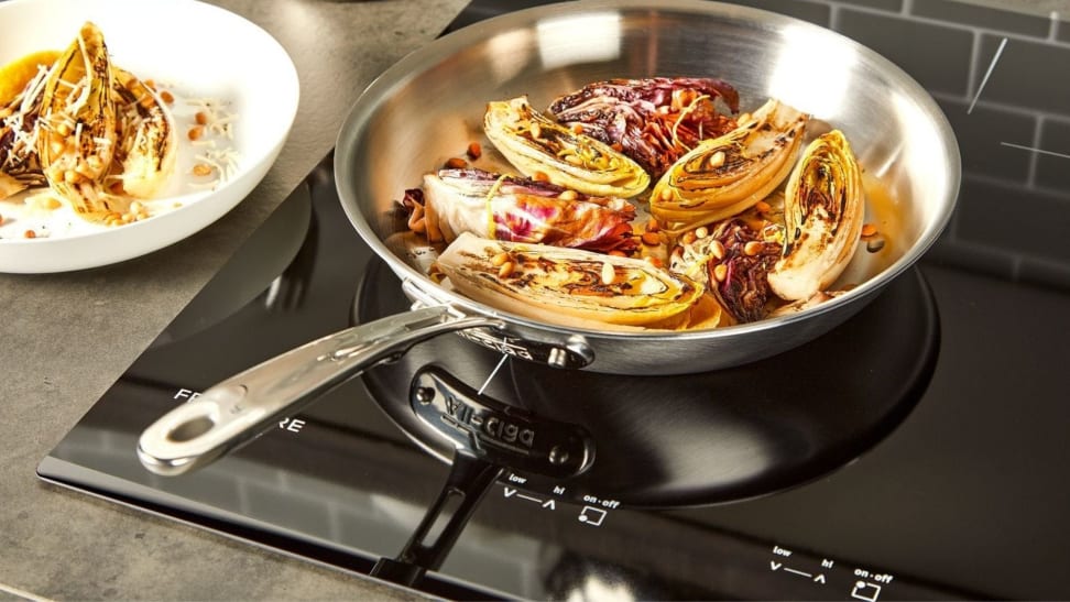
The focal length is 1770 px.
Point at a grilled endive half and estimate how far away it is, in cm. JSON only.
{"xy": [566, 284], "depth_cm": 77.1}
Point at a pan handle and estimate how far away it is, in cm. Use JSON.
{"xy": [283, 387], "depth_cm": 66.8}
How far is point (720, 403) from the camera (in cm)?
75.5
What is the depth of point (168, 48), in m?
0.975
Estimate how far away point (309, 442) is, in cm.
74.0
